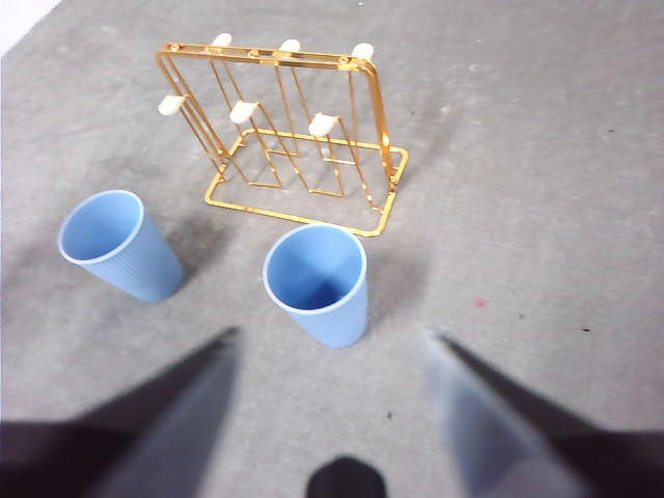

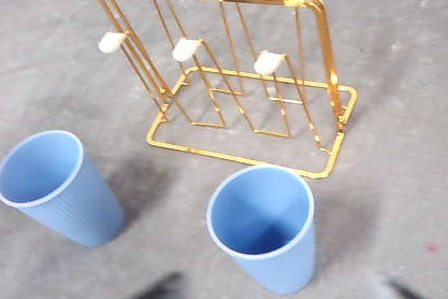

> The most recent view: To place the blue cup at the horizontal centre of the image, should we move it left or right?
right
